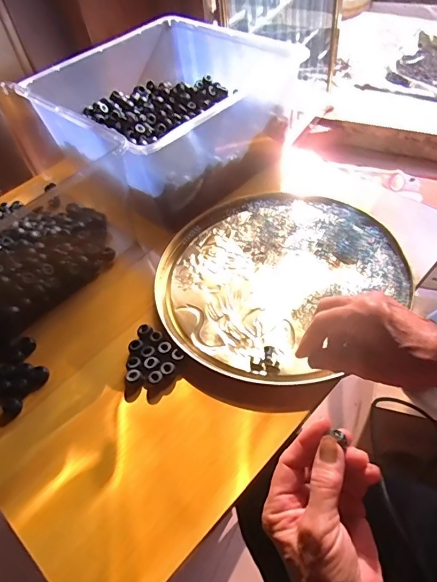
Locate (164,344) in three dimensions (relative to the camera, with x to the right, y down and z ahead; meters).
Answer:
(-0.058, 0.059, 0.462)

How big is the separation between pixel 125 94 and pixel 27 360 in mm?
470

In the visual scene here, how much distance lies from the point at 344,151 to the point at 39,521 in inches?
59.06

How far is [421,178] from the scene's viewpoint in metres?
1.394

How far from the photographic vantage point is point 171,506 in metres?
0.360

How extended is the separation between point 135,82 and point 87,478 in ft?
2.088

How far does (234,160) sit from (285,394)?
34.6cm

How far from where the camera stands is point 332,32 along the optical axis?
1395 mm

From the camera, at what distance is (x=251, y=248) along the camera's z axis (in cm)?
55.0

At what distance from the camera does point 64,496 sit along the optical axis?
0.381 meters

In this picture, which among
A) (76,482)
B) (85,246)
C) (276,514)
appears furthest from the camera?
(85,246)

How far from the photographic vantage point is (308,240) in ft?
1.789

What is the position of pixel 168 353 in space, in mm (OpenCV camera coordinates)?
(-53, 68, 455)

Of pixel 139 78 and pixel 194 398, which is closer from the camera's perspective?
pixel 194 398

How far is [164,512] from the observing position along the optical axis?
0.358 m

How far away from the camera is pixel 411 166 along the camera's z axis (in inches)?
56.70

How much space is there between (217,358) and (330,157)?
1300 mm

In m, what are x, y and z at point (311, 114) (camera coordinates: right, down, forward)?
(0.337, -0.634, 1.570)

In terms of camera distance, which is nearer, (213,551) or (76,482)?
(76,482)

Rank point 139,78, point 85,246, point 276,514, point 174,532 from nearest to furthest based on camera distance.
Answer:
point 276,514 → point 174,532 → point 85,246 → point 139,78

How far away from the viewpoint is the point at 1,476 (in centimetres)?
40.2

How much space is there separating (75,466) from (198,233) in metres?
0.327
